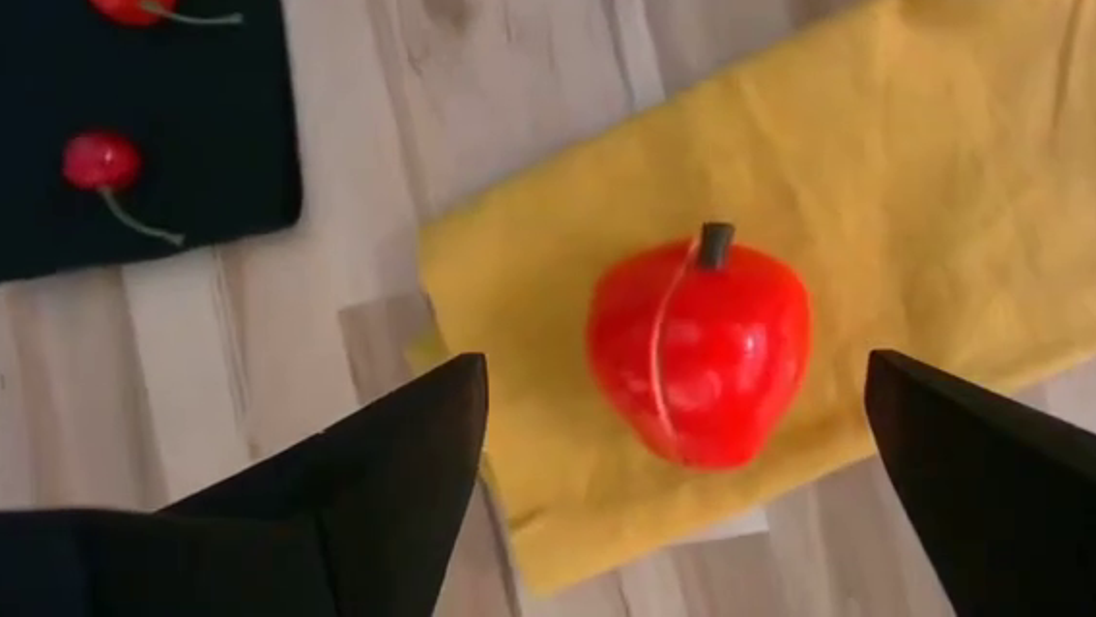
Question: Q: distance between the red toy apple located at (700, 306) and the yellow cloth located at (963, 151)?
1) 9 centimeters 2) 6 centimeters 3) 13 centimeters 4) 4 centimeters
Answer: 1)

Question: 3 centimeters of clearance, enough for the red toy apple located at (700, 306)?
1) Yes 2) No
Answer: 2)

Question: Of the two, the red toy apple located at (700, 306) and the yellow cloth, which is closest to the camera?
1) the red toy apple 2) the yellow cloth
Answer: 1)

